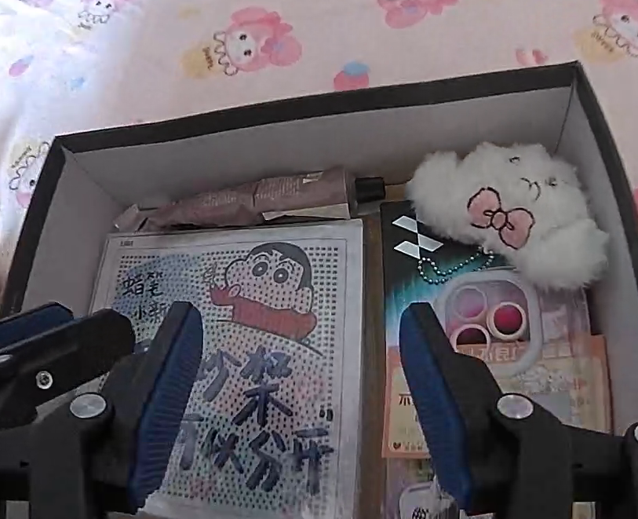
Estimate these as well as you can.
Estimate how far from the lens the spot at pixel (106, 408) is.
8 cm

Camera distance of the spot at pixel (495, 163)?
22 cm

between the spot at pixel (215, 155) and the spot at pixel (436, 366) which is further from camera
the spot at pixel (215, 155)

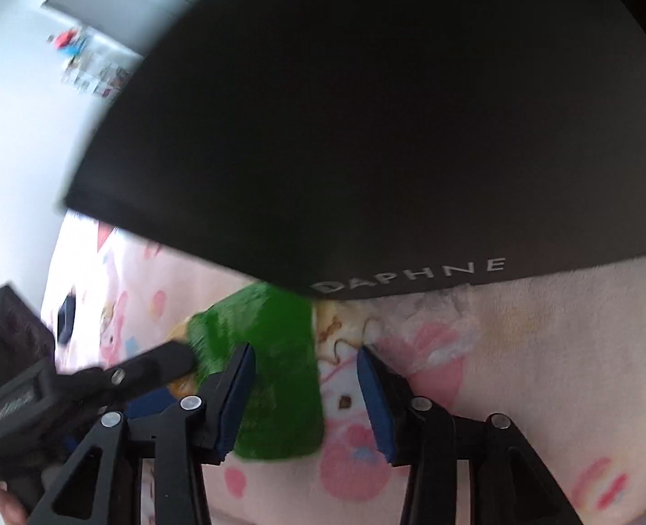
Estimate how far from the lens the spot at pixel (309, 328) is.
10 cm

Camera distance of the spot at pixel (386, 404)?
6 cm

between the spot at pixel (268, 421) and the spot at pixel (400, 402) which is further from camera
the spot at pixel (268, 421)

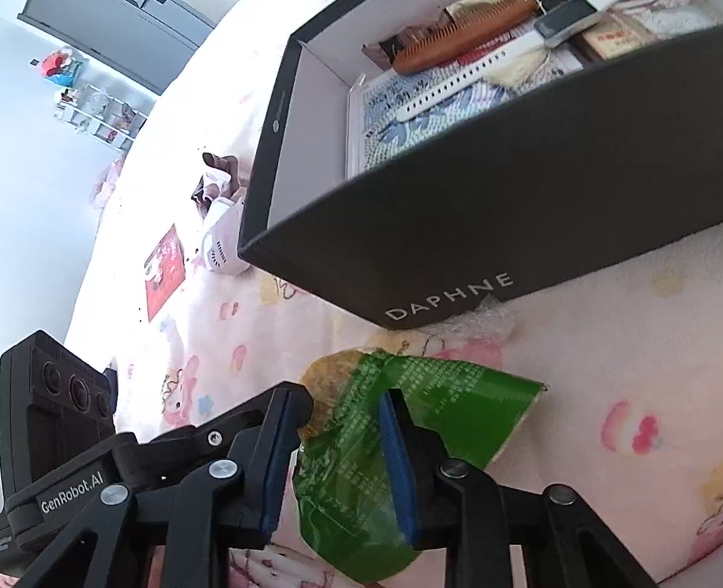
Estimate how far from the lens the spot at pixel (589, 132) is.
9 cm

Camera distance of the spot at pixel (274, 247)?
15 cm

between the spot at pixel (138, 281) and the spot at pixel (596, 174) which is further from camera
the spot at pixel (138, 281)

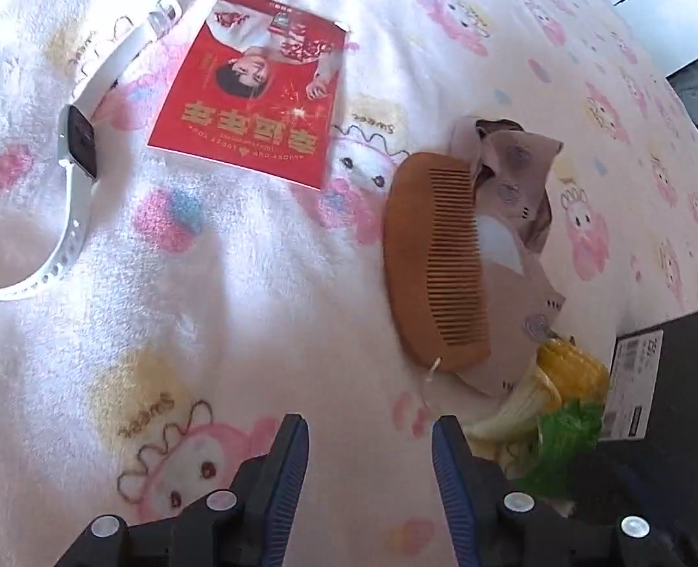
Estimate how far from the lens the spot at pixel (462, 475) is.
8 cm

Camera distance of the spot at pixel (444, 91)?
25 cm

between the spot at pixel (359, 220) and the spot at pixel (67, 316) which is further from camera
the spot at pixel (359, 220)

